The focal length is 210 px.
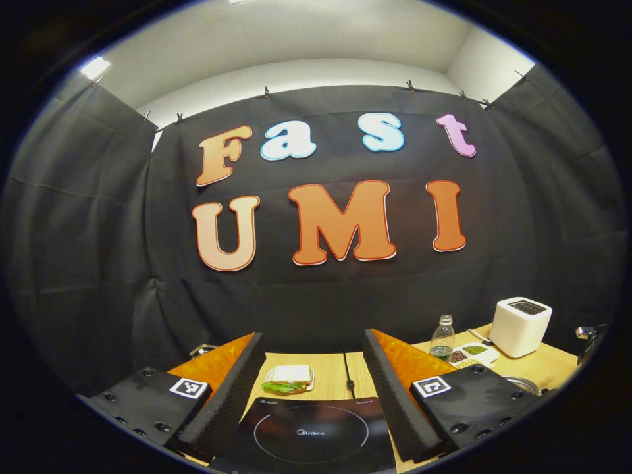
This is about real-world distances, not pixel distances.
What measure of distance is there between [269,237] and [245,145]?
0.462m

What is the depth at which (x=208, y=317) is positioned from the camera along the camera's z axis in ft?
2.350

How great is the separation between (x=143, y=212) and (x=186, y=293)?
0.445 m

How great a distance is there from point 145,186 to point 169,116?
0.727 metres

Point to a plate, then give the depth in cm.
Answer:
(311, 385), 40.8 cm

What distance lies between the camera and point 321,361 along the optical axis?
56.2 cm

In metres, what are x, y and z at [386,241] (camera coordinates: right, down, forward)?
(0.232, 0.018, 0.654)

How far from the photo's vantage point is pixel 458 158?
0.641m

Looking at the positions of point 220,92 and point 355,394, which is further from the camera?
point 220,92

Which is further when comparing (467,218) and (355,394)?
(467,218)

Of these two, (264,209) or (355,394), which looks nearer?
(355,394)

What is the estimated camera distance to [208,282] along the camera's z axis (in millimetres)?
721

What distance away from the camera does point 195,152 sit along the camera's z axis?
0.787 metres

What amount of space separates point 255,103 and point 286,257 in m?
0.847

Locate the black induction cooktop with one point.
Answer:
(309, 431)

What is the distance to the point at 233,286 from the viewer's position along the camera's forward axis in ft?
2.328

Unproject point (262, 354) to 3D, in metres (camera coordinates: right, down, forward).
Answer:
(-0.037, 0.094, 0.122)

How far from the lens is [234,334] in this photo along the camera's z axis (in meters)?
0.703

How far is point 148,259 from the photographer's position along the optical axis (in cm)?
64.3
